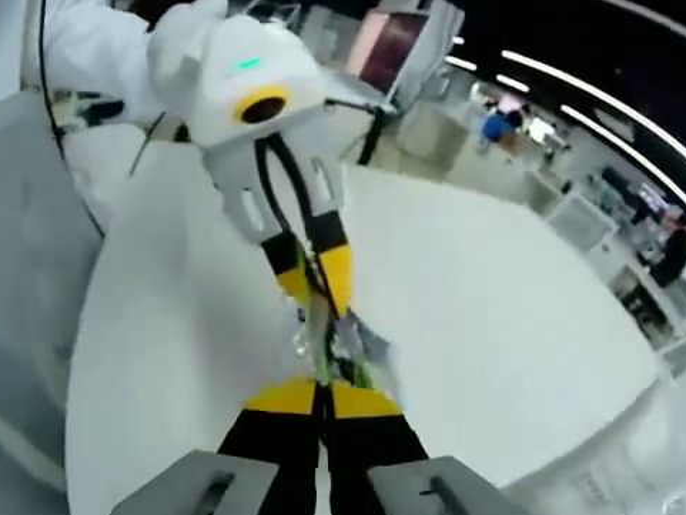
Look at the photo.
the depth at pixel (524, 393)? No need to be exact. Answer in a sentence. -> Seen from the camera, pixel (524, 393) lies at a depth of 0.28 m.
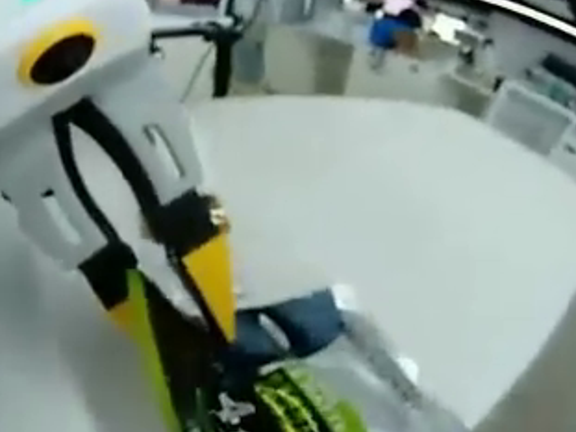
the depth at pixel (167, 286)? No need to be exact. Answer in a sentence. -> Seen from the camera, pixel (167, 286) lies at a depth of 0.23 m.
